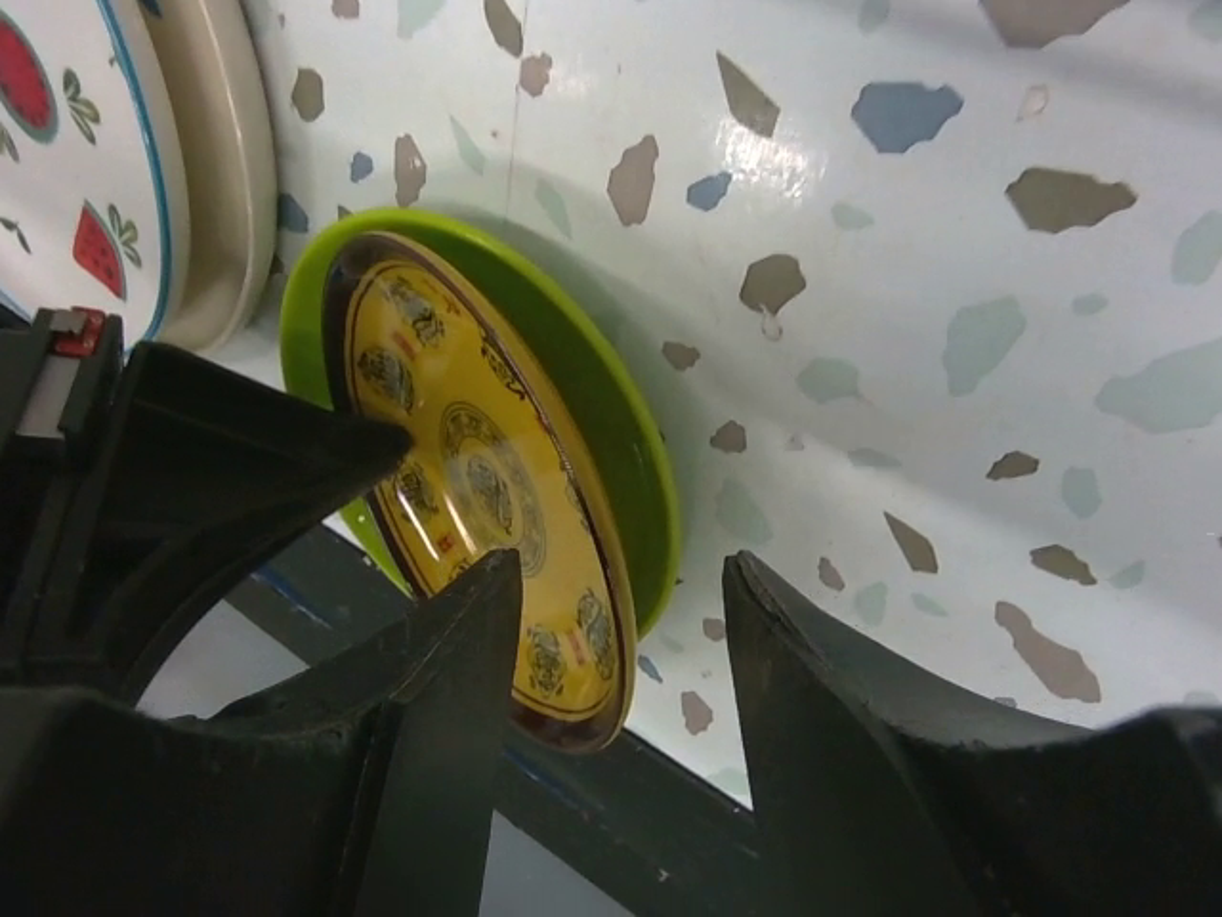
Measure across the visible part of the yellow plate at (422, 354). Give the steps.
Real span ≈ 14.6 cm
Edges: (357, 237), (608, 739)
Span in the image = √((608 - 357)² + (739 - 237)²) = 561 px
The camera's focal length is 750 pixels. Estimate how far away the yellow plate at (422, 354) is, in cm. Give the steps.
Depth = focal length · real span / span in the image = 750 · 14.6 / 561 = 19.5 cm
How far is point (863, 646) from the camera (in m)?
0.09
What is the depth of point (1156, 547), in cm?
14.9
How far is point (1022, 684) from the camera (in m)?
0.18
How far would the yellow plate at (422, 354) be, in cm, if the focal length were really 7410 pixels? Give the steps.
Depth = focal length · real span / span in the image = 7410 · 14.6 / 561 = 192.8 cm
